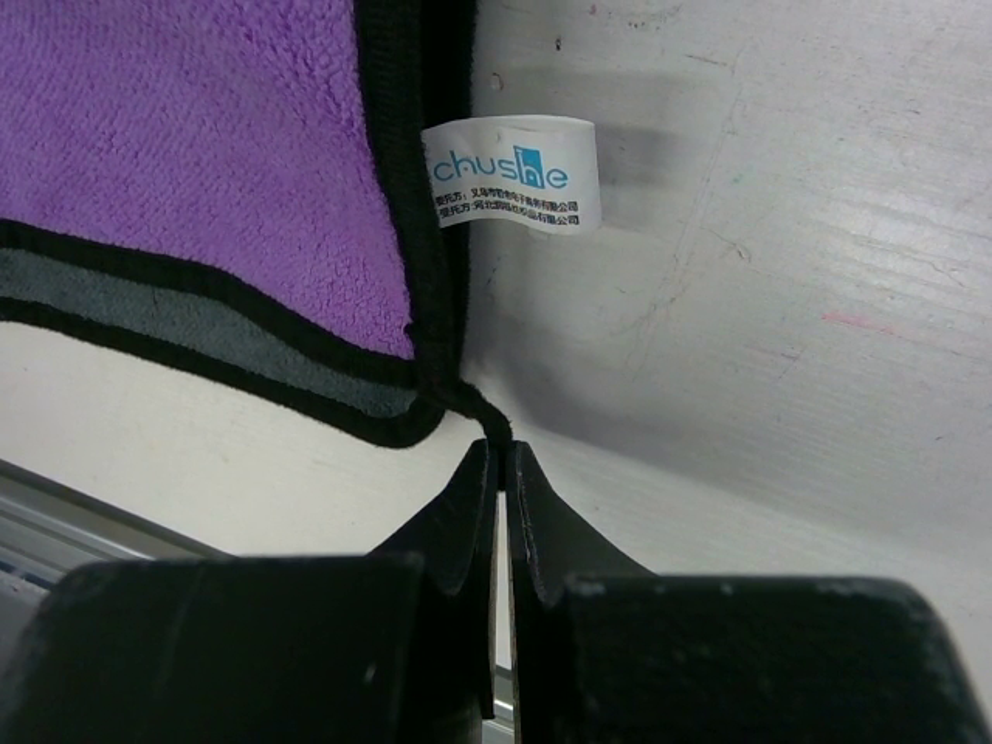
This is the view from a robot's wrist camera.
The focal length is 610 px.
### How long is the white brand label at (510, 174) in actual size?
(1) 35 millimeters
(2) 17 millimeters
1

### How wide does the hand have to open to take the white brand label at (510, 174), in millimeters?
20 millimeters

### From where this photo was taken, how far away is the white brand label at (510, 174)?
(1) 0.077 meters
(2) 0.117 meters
2

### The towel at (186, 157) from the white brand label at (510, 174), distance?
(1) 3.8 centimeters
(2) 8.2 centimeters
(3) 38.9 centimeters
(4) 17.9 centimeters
2

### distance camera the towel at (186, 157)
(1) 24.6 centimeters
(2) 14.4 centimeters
2

